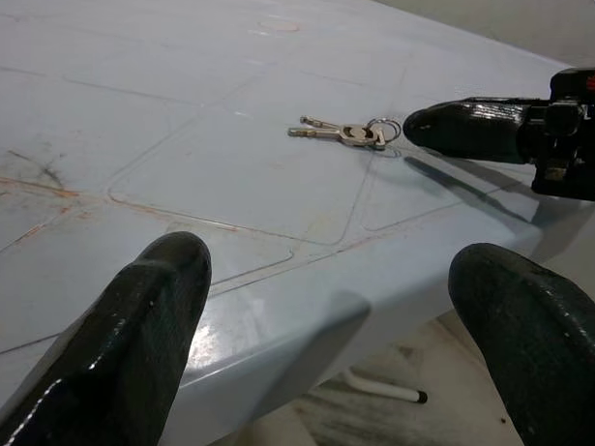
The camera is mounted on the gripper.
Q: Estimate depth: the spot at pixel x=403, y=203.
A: Approx. 7.4 in
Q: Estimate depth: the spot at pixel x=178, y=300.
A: Approx. 3.1 in
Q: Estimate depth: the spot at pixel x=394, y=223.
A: Approx. 6.8 in
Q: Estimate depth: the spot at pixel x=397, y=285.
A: Approx. 5.7 in
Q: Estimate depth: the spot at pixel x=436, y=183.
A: Approx. 8.2 in
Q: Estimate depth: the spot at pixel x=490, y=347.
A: Approx. 3.3 in
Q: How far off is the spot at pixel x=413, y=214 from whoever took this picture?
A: Approx. 7.1 in
